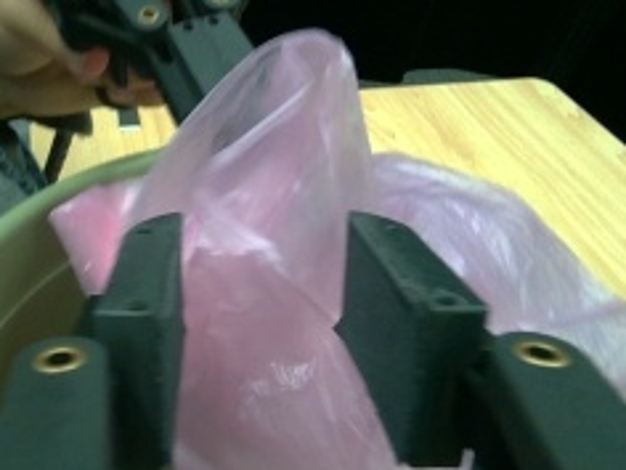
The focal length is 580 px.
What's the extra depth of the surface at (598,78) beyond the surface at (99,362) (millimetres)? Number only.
1587
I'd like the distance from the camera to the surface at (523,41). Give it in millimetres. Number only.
1725
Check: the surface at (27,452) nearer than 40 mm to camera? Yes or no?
No
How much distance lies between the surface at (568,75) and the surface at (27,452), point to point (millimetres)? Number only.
1849
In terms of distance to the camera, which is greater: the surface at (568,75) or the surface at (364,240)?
surface at (568,75)
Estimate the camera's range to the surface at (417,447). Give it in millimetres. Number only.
81
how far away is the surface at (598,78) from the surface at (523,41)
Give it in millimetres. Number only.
219
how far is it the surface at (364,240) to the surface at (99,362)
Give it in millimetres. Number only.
46
